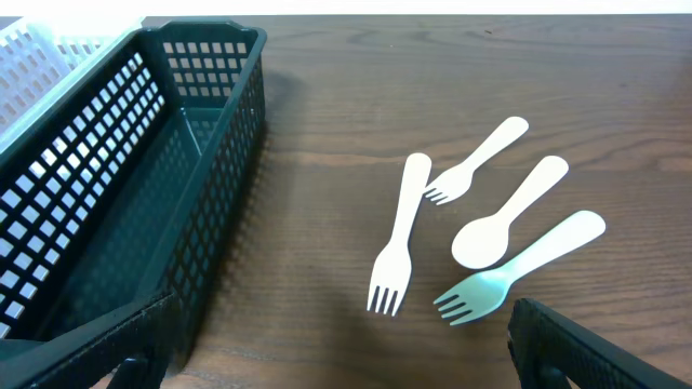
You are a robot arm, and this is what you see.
| sensor-to-surface at 376,138 distance | 33.9 centimetres |
| direct distance the surface at 191,34–the surface at 473,64 | 32.2 centimetres |
| depth of the surface at 476,334 | 21.3 centimetres |
